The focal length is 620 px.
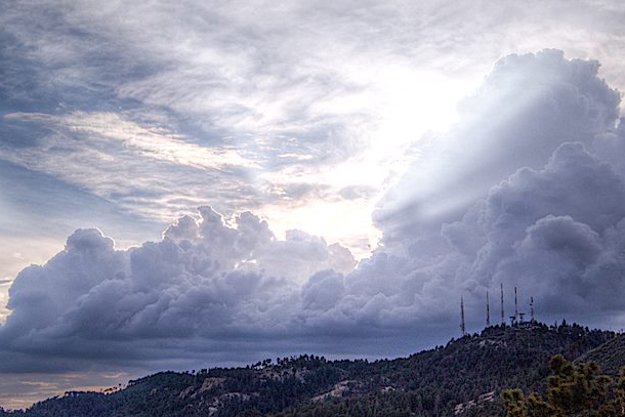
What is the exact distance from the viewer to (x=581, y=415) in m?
27.5

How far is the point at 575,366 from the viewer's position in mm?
28206

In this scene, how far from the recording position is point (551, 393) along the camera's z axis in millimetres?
27652

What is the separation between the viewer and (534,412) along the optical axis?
28.2 meters

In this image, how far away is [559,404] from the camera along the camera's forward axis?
2761cm
